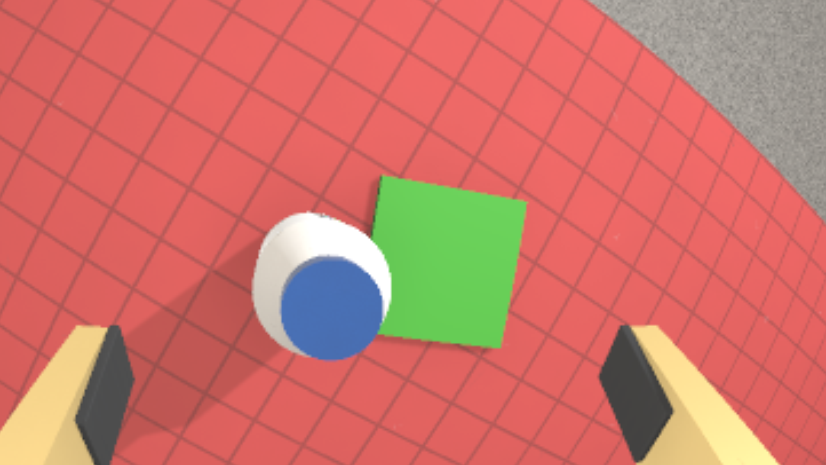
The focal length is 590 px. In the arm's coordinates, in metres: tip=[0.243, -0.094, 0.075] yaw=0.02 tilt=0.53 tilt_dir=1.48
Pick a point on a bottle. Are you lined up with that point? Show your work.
Bottle: pixel (321, 289)
Going straight down, the gripper lands at: (331, 284)
Error right in the picture ≈ -0.003 m
Error up in the picture ≈ -0.001 m
Picture right, in the arm's axes = (cos(yaw), sin(yaw)) = (cos(0.02), sin(0.02)) = (1.000, 0.020)
Picture up, in the arm's axes = (-sin(yaw), cos(yaw)) = (-0.020, 1.000)
Move = error right × picture right + error up × picture up = -0.003 × (1.000, 0.020) + (-0.001) × (-0.020, 1.000) = (-0.003, -0.001) m
Target = tip + move = (0.243, -0.094) + (-0.003, -0.001) = (0.240, -0.095) m
Distance to move = √((-0.003)² + (-0.001)²) = 0.003 m
Lined up (within 0.02 m)? 0.003 < 0.02, so yes
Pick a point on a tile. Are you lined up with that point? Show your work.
Tile: pixel (447, 259)
Going straight down, the gripper lands at: (331, 284)
Error right in the picture ≈ 0.068 m
Error up in the picture ≈ -0.005 m, after correcting for the viewing angle (in raw pixels, the point is above the landing spot)
Picture right, in the arm's axes = (cos(yaw), sin(yaw)) = (cos(0.02), sin(0.02)) = (1.000, 0.020)
Picture up, in the arm's axes = (-sin(yaw), cos(yaw)) = (-0.020, 1.000)
Move = error right × picture right + error up × picture up = 0.068 × (1.000, 0.020) + (-0.005) × (-0.020, 1.000) = (0.068, -0.004) m
Target = tip + move = (0.243, -0.094) + (0.068, -0.004) = (0.311, -0.098) m
Distance to move = √(0.068² + (-0.004)²) = 0.068 m
Lined up (within 0.02 m)? 0.068 ≥ 0.02, so no
